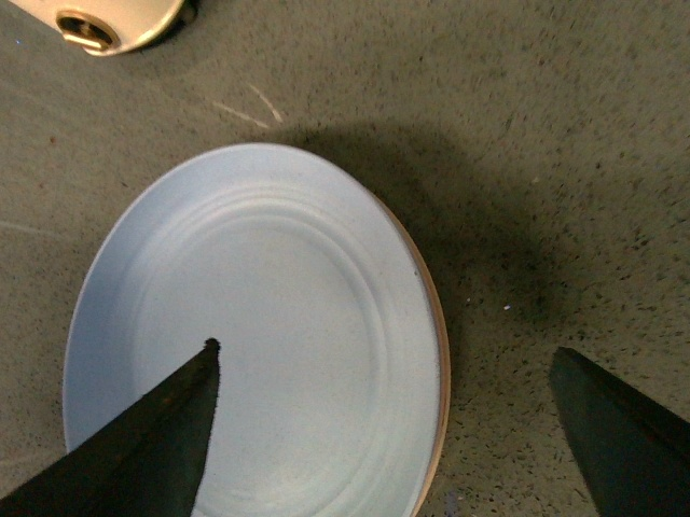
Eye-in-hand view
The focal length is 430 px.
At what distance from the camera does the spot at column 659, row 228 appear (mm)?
166 millimeters

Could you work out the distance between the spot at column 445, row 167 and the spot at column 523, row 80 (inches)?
2.1 inches

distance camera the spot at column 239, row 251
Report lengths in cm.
23.6 centimeters

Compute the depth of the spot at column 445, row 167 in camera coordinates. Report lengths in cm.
21.1 centimeters

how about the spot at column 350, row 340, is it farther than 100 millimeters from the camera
yes

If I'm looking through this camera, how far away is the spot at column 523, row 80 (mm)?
202 millimeters

